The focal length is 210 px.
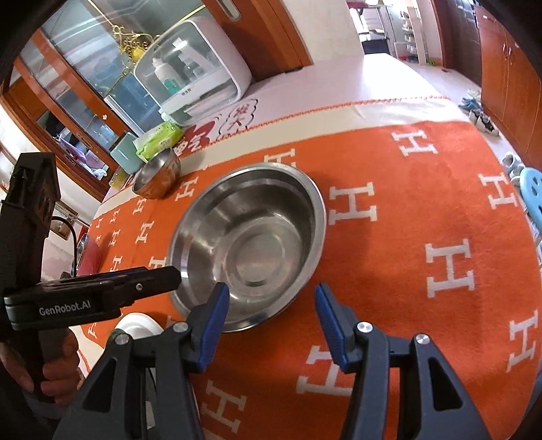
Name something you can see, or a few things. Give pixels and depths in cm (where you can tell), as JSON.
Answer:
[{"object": "white appliance", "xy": [192, 78], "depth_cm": 39.8}, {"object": "blue stool", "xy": [532, 189]}, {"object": "pink bowl", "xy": [88, 254]}]

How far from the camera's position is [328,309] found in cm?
9.1

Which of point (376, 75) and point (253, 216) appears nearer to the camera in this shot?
point (253, 216)

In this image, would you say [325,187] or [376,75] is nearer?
[325,187]

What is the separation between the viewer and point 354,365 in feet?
0.20

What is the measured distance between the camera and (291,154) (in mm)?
253

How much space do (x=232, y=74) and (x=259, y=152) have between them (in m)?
0.29

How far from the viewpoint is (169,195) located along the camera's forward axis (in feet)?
1.15

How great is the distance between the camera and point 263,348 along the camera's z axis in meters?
0.15

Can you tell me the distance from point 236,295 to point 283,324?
5.3cm

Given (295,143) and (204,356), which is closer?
(204,356)

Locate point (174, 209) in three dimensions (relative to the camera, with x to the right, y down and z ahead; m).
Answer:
(-0.160, -0.040, 0.315)

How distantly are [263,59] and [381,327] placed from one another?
0.66 meters

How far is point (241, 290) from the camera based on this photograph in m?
0.19

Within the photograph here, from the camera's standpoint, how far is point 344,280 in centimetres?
15.3

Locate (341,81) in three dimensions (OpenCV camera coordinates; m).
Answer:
(0.138, -0.299, 0.311)

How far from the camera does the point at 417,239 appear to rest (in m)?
0.14

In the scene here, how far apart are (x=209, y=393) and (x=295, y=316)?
0.12 metres
